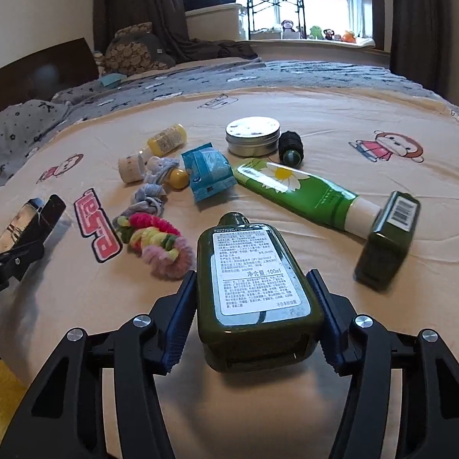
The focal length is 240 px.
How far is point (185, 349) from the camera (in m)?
0.120
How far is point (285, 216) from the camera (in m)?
0.197
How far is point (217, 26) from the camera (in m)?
1.265
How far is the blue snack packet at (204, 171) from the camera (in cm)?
22.8
